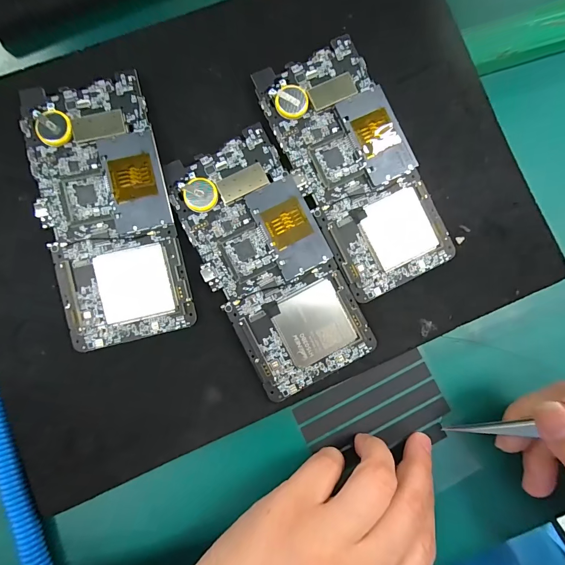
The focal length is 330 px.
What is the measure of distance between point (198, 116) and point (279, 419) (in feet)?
0.648

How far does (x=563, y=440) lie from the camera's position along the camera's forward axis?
15.4 cm

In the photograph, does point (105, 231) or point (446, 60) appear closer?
point (105, 231)

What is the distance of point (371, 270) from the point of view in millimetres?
206

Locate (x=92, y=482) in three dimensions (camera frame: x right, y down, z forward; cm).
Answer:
(-10.7, 11.3, 18.6)

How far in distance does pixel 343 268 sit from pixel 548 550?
0.273 m

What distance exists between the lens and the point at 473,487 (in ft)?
0.672

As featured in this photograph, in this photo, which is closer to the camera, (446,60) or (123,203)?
(123,203)

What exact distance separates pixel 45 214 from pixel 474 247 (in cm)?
26.5

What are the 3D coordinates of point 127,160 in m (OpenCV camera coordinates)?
(-0.089, -0.071, 0.189)

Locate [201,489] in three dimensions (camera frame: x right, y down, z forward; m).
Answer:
(-0.051, 0.130, 0.207)

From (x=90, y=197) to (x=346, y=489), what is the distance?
209 mm

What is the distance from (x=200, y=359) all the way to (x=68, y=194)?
123mm

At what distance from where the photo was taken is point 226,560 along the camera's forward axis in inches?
5.62

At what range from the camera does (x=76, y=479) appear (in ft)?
0.606

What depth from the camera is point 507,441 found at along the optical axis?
0.615 feet

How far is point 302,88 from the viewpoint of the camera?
0.202 m

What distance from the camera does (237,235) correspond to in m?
0.200

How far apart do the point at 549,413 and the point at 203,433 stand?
17.9cm

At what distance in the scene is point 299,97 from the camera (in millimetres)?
202
